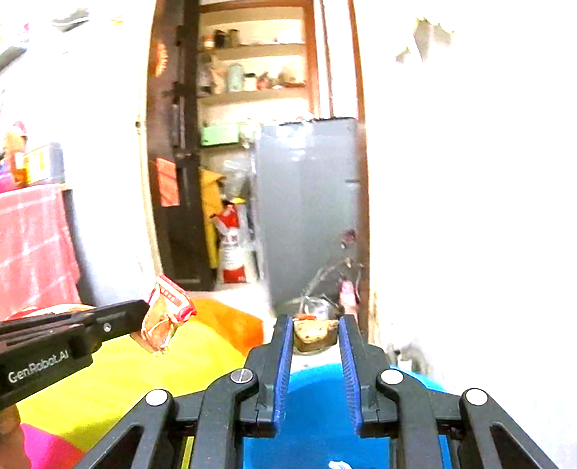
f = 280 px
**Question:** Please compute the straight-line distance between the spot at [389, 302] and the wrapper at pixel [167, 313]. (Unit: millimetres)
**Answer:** Straight line: 830 mm.

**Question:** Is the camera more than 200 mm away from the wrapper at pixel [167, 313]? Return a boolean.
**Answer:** False

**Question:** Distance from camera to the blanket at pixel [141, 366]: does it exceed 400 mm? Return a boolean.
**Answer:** False

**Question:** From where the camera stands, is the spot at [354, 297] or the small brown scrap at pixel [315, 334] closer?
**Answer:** The small brown scrap at pixel [315, 334] is the nearer one.

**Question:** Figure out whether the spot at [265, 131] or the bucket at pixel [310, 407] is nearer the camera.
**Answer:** I'd say the bucket at pixel [310, 407].

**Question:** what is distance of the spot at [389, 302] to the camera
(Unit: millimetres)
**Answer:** About 855 mm from the camera.

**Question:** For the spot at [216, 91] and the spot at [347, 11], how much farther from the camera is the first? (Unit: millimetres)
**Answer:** I'd say 1040 mm.

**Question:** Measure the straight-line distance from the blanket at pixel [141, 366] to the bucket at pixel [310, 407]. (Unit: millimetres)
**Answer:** 241 mm

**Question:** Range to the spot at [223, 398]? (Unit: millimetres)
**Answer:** It's about 65 mm away.

